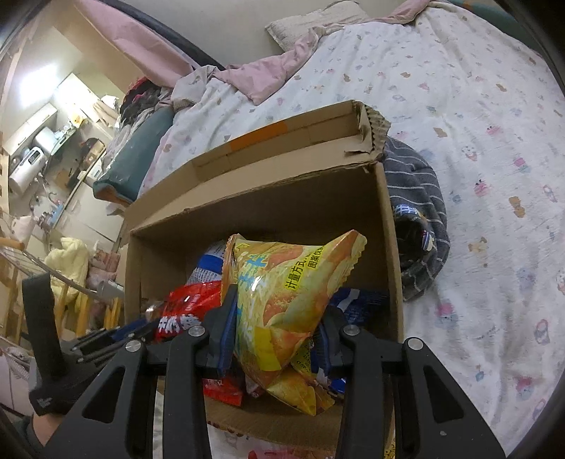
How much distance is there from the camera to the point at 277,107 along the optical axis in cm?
47.5

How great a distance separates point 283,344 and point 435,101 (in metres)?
0.416

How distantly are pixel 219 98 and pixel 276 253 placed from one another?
0.686m

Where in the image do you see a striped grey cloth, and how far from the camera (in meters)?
[420, 219], 0.150 meters

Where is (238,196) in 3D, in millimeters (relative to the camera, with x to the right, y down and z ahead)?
(-26, -28, 157)

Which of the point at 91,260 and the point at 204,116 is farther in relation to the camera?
the point at 91,260

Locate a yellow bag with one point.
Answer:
[283,300]

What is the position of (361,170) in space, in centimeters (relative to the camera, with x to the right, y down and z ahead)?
(5.2, -3.9, 11.9)

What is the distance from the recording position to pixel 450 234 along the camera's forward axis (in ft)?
0.561

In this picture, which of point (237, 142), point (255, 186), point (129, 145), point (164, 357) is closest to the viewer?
point (164, 357)

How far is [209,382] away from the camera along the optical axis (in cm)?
16.8

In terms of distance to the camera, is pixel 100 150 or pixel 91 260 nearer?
pixel 91 260

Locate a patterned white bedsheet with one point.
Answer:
[477, 159]

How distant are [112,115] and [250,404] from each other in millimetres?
3276

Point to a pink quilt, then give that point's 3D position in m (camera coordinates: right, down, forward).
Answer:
[268, 74], at (-0.016, -0.538, 0.586)

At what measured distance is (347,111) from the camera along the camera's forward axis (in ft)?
0.788

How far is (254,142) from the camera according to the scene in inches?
12.14

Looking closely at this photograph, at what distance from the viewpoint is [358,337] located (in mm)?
73

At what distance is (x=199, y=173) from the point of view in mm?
363

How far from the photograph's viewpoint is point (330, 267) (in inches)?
3.38

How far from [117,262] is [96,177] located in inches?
43.55
